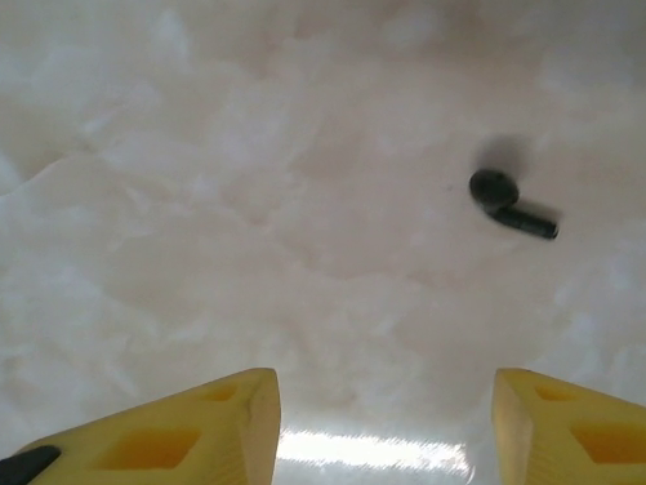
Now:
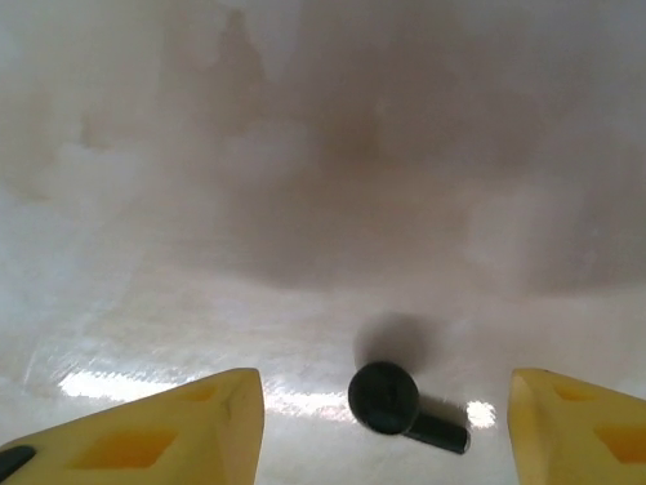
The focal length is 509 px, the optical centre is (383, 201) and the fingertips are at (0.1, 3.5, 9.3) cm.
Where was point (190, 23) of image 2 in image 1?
out of view
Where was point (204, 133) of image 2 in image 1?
[369, 20]
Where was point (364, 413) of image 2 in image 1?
[477, 196]
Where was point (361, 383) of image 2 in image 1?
[477, 177]
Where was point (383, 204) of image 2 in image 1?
[484, 55]
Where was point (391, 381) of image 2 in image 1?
[499, 173]
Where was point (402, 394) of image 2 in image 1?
[506, 180]
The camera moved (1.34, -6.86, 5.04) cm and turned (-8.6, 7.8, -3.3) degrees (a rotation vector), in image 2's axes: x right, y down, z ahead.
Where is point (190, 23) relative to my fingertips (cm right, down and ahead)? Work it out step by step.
Same point in image 1: out of view, so can't triangulate
Estimated depth ~ 9.3 cm
Right of the camera = (x - centre x) * depth / focal length = (190 - 383) * 9.3 / 509 = -3.5 cm
Down from the camera = (y - centre y) * depth / focal length = (23 - 201) * 9.3 / 509 = -3.3 cm
Offset = (right, down, depth) - fingertips = (-3.5, -3.3, 9.3) - (0.1, 3.5, 9.3) = (-3.6, -6.8, 0.0) cm
Between the fingers? no
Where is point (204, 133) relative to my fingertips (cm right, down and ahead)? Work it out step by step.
Same point in image 1: (369, 20)
Lens distortion: small
With the camera's turn undone = (369, 20) rotated by (8.6, -7.8, 3.3) degrees = (309, -77)
Shift in y = -77 - 133 = -210 px
Pixels from centre = -77 - 201 = -278 px
Depth = (focal length * move down - pixels from centre * move ahead) / shift = (509 * (-6.86) - (-278) * 5.04) / (-210) = (-3491.74 - (-1401.12)) / (-210) = -2090.62 / (-210) = 10.0 cm
Right of the camera = (x - centre x) * depth / focal length = (204 - 383) * 10.0 / 509 = -3.5 cm
Down from the camera = (y - centre y) * depth / focal length = (133 - 201) * 10.0 / 509 = -1.3 cm
Offset = (right, down, depth) - fingertips = (-3.5, -1.3, 10.0) - (0.1, 3.5, 9.3) = (-3.6, -4.8, 0.7) cm
Between the fingers? no
